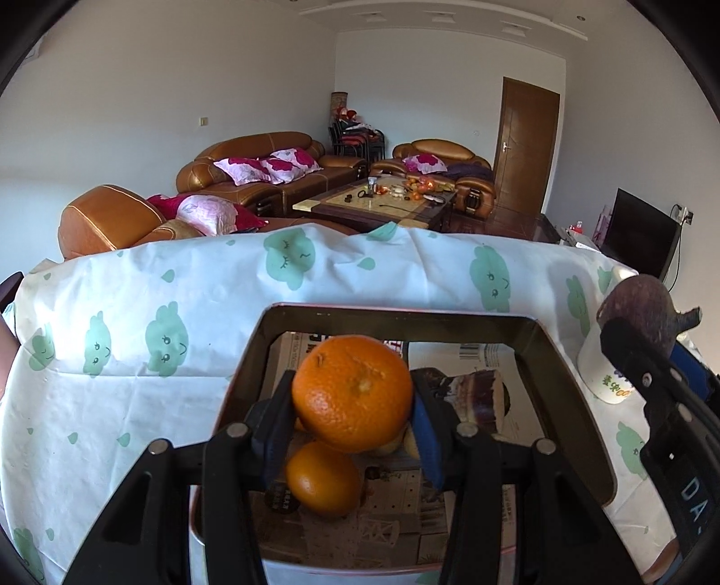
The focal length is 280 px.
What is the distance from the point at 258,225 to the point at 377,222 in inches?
25.17

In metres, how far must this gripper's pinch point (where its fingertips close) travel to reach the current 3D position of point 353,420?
0.045

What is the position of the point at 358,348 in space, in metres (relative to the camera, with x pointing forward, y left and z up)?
(0.100, -0.002, -0.015)

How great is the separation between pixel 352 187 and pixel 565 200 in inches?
116.83

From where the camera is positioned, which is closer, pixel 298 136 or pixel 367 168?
pixel 298 136

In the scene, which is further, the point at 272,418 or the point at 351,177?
the point at 351,177

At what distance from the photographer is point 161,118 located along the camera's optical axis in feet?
5.003

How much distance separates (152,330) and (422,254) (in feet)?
0.797

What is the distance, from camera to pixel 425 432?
0.275 ft

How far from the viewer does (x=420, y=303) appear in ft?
0.697

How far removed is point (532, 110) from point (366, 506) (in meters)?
4.713

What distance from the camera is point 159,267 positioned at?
0.201 metres

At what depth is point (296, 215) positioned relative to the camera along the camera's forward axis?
2.222 metres

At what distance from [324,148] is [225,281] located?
13.023ft

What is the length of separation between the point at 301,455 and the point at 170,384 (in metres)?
0.128

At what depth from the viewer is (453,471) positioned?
0.209ft

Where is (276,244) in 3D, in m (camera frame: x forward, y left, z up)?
(0.217, 0.063, 0.052)

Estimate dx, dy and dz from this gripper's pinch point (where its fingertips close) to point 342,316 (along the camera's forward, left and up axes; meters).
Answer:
(0.053, 0.006, 0.029)

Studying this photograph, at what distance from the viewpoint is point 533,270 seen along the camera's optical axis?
0.230 m

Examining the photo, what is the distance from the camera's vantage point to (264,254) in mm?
211

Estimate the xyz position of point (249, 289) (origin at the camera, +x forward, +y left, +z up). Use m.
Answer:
(0.204, 0.080, 0.015)

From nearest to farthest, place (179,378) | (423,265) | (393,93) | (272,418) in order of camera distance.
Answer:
(272,418)
(179,378)
(423,265)
(393,93)

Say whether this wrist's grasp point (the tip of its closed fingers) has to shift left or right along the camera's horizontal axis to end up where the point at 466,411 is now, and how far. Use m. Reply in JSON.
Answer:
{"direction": "right", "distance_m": 0.056}

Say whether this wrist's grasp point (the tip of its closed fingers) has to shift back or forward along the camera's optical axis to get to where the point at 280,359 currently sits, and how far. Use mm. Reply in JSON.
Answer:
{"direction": "forward", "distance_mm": 58}

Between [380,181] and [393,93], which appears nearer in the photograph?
[380,181]

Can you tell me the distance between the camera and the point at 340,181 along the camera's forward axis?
2.827 metres

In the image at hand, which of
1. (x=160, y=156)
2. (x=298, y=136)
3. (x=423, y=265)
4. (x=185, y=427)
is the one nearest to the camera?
(x=185, y=427)
